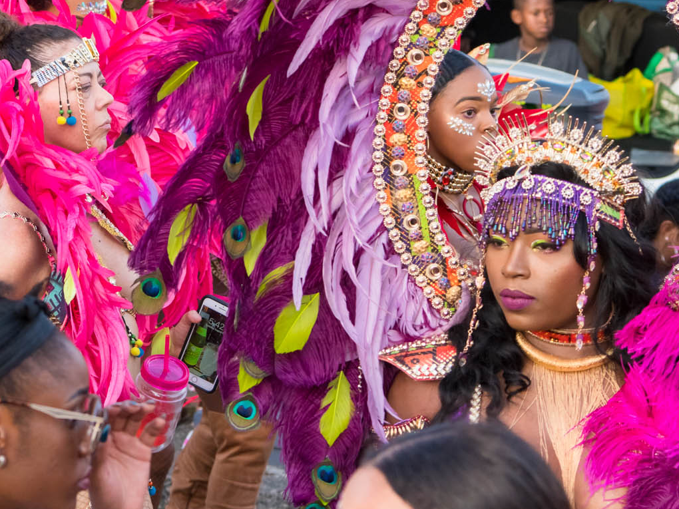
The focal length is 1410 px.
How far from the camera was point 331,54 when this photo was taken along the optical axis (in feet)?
9.92

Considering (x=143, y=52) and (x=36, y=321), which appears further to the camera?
(x=143, y=52)

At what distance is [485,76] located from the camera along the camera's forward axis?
125 inches

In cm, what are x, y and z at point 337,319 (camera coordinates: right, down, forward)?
(-1, 14, 306)

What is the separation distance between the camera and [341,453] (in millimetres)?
3059

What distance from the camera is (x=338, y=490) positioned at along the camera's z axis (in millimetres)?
3060

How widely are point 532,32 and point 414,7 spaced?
439 centimetres

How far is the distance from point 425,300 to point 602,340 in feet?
1.32

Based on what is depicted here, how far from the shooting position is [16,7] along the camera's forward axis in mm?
4617

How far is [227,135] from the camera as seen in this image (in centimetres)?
305

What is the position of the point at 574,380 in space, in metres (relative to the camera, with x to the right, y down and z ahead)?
(0.45, 0.24, 2.76)

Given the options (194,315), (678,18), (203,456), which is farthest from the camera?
(203,456)

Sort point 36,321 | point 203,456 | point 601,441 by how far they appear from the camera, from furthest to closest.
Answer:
1. point 203,456
2. point 601,441
3. point 36,321

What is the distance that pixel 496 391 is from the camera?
2.76 metres

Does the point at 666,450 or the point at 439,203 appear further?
the point at 439,203

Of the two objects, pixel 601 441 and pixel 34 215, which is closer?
pixel 601 441

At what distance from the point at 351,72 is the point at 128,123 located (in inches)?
23.1

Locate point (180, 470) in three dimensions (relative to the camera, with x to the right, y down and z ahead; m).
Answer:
(-0.52, 0.71, 4.66)

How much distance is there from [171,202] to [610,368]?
1026mm

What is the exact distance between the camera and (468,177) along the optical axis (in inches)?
125

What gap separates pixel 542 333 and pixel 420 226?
0.36 m

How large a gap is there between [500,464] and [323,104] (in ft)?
4.79

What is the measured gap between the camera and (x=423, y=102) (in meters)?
2.98
